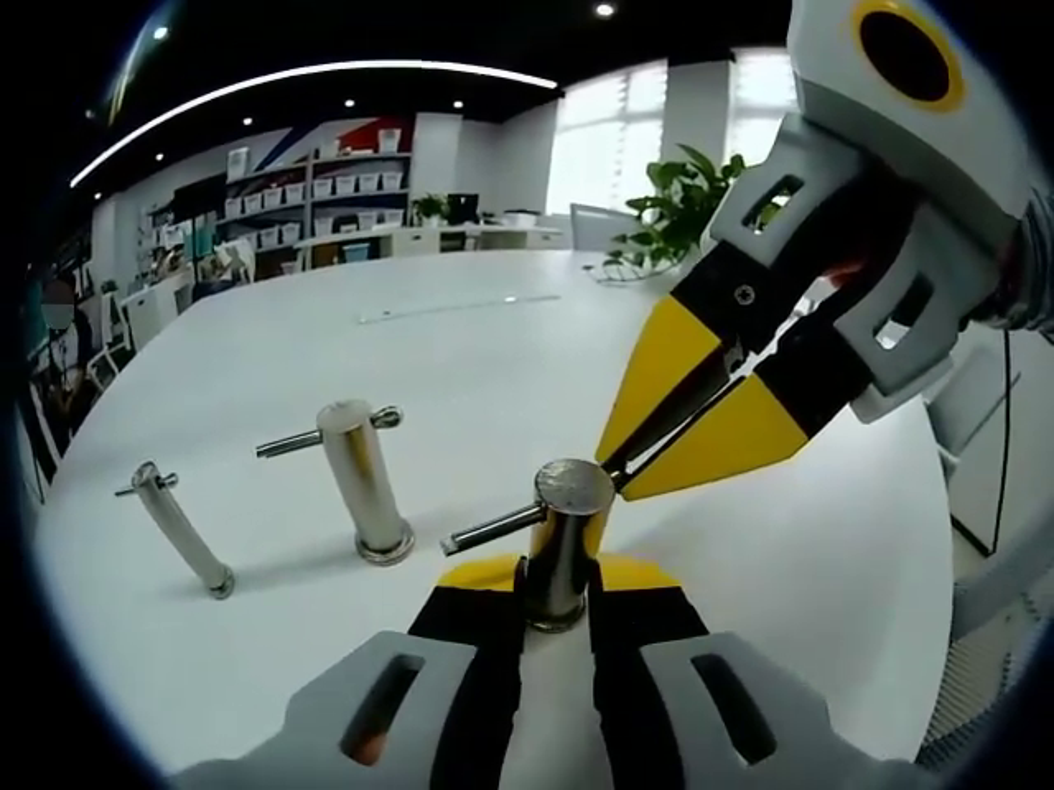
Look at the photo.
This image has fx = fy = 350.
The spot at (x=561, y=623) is 0.0 centimetres above the work surface.
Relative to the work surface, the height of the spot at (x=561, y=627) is 0.0 centimetres.
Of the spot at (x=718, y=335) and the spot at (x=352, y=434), the spot at (x=352, y=434) is lower.
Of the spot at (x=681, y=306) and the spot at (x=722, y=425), the spot at (x=681, y=306) is higher.
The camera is 12.3 centimetres above the work surface.
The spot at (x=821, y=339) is 11.0 centimetres above the work surface.
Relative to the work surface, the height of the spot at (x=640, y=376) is 8.7 centimetres.
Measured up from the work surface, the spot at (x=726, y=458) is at 8.0 centimetres.
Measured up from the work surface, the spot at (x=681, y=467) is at 7.4 centimetres.
